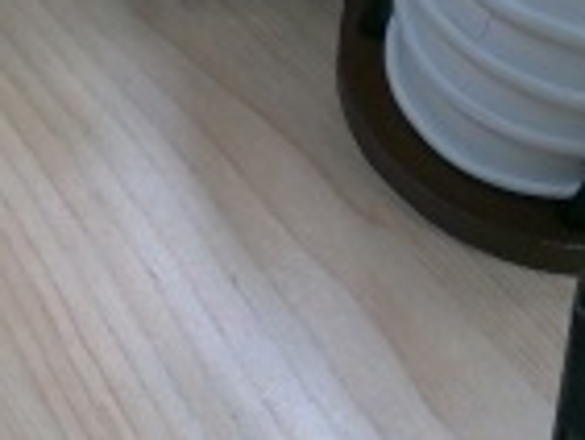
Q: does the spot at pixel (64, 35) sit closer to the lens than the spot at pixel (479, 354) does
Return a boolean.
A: False
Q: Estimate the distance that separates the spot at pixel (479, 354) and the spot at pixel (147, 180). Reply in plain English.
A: The straight-line distance between the spot at pixel (479, 354) and the spot at pixel (147, 180) is 3.3 inches.
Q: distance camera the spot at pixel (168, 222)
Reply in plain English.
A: The spot at pixel (168, 222) lies at roughly 8.0 inches from the camera.
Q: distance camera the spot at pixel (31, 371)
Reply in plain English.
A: The camera sees the spot at pixel (31, 371) at a depth of 7.2 inches.
